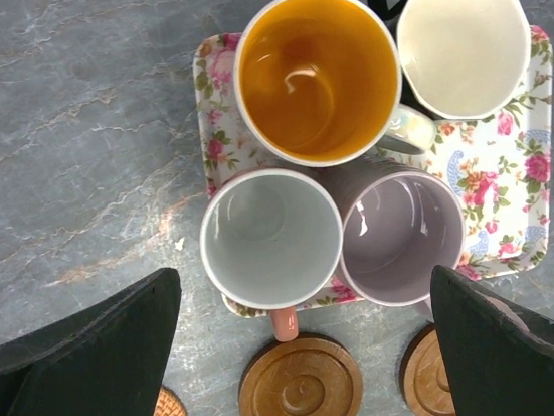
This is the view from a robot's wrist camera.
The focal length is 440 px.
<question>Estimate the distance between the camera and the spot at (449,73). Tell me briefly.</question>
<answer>Somewhere near 28.1 centimeters.</answer>
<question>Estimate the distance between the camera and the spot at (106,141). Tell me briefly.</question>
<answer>Somewhere near 32.5 centimeters.</answer>
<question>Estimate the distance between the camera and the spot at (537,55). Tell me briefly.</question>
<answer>Somewhere near 35.9 centimeters.</answer>
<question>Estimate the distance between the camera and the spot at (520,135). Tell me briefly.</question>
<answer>Somewhere near 37.3 centimeters.</answer>
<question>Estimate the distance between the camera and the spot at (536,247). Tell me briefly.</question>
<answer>Somewhere near 38.4 centimeters.</answer>
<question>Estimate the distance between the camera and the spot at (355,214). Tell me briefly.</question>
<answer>Somewhere near 36.4 centimeters.</answer>
